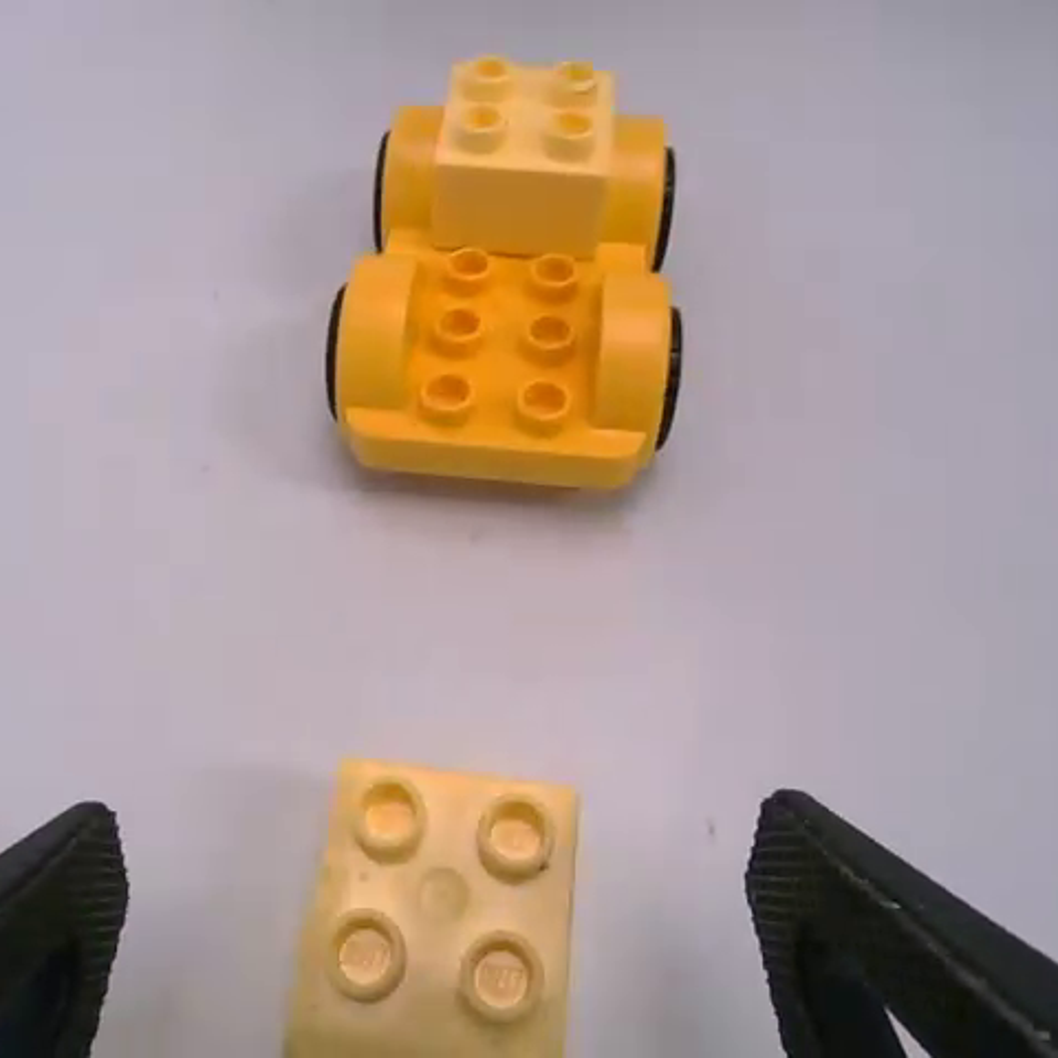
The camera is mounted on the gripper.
Of the yellow studded plastic block @ 433,948 and the yellow brick @ 527,131, which one is farther from the camera?
Answer: That would be the yellow brick.
How wide must the gripper open to fit around the yellow brick @ 527,131?
Answer: I'd estimate 32 millimeters.
